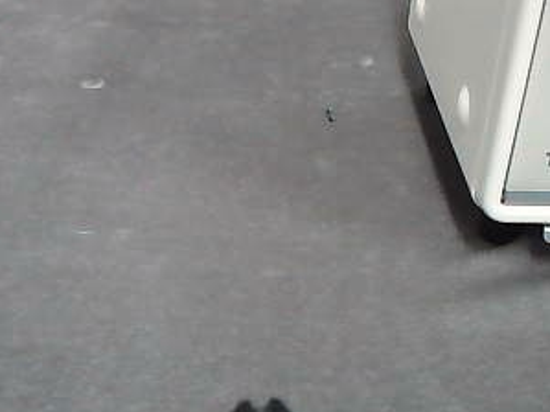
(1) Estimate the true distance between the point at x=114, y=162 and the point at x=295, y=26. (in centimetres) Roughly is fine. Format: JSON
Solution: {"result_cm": 22}
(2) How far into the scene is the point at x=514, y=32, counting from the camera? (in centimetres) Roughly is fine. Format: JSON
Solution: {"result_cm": 30}
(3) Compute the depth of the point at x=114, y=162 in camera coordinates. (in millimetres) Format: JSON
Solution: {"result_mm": 425}
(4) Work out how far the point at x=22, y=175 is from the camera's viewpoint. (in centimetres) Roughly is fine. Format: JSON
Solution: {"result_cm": 41}
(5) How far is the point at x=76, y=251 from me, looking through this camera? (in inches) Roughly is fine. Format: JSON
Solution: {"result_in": 14}
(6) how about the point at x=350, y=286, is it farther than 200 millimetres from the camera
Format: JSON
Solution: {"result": true}
